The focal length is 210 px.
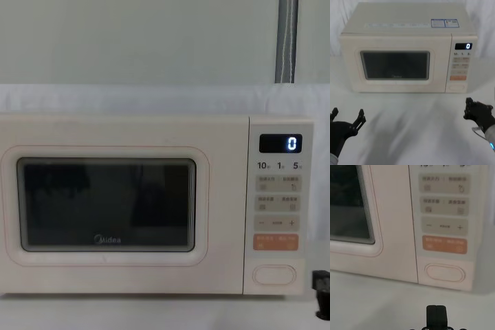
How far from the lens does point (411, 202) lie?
0.255 metres

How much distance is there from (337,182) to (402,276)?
16.4 centimetres

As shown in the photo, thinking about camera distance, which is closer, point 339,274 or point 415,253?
point 415,253

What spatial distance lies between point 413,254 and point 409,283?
0.069m

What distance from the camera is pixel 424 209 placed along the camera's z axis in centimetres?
25.2

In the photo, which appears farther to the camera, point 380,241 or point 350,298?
point 350,298

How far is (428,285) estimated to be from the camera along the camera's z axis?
33.6 centimetres

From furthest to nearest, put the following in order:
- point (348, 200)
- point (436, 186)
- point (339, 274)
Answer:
point (339, 274) > point (348, 200) > point (436, 186)

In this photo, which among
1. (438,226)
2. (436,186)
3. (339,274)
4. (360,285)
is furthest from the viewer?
(339,274)

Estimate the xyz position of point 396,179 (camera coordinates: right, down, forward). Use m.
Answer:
(-0.019, -0.081, 0.245)

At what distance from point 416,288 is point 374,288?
6.7cm

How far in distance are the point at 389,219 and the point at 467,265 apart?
0.398ft

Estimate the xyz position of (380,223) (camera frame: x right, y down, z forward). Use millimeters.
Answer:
(-44, -33, 288)

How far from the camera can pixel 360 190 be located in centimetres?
27.4

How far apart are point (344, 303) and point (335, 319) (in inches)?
1.14

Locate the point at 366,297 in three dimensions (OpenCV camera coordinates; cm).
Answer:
(-7.0, 7.6, 32.5)

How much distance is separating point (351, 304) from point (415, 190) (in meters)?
0.193

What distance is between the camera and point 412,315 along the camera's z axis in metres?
0.290

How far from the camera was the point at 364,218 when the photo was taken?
0.973 ft

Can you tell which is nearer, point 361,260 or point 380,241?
point 380,241

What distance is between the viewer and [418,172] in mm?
231

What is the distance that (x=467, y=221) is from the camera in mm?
243

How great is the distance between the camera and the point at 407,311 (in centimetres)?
29.6
